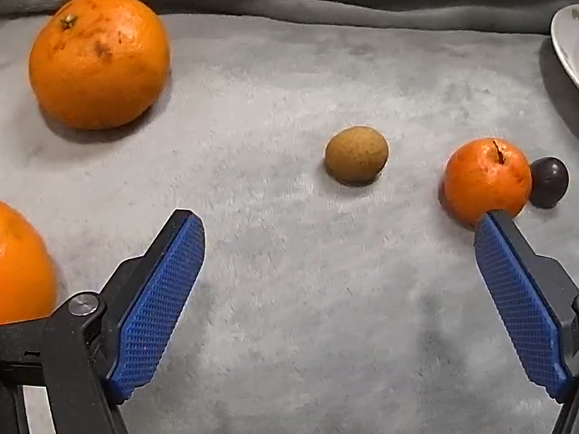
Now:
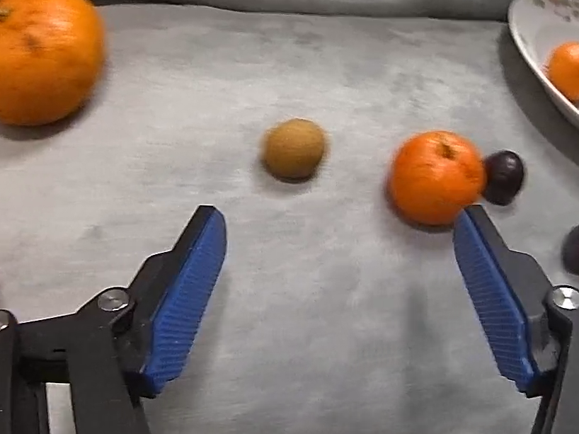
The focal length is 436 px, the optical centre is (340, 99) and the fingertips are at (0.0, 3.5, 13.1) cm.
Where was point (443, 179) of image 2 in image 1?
[496, 183]
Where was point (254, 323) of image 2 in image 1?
[320, 317]
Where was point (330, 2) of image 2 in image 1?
[382, 15]
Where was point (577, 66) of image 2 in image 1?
out of view
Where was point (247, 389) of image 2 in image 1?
[313, 379]
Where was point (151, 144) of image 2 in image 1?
[215, 148]
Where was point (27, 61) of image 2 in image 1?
[96, 67]
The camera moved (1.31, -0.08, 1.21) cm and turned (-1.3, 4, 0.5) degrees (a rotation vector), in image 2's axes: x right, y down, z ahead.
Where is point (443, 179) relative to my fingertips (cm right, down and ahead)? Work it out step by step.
Match in image 1: (496, 183)
Lens distortion: too large to triangulate
Estimated depth ≈ 16.7 cm
Right of the camera ≈ 4.1 cm
Down from the camera ≈ 3.2 cm
From the fingertips = (right, down, depth) − fingertips = (4.1, 3.2, 16.7) − (0.0, 3.5, 13.1) = (4.1, -0.3, 3.6) cm
Between the fingers? no
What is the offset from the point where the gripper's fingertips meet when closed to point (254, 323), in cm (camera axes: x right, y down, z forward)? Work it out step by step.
Match in image 1: (320, 317)
Lens distortion: too large to triangulate
Estimated depth ≈ 13.7 cm
Right of the camera ≈ -3.0 cm
Down from the camera ≈ 7.9 cm
From the fingertips = (right, down, depth) − fingertips = (-3.0, 7.9, 13.7) − (0.0, 3.5, 13.1) = (-3.0, 4.4, 0.6) cm
Between the fingers? no
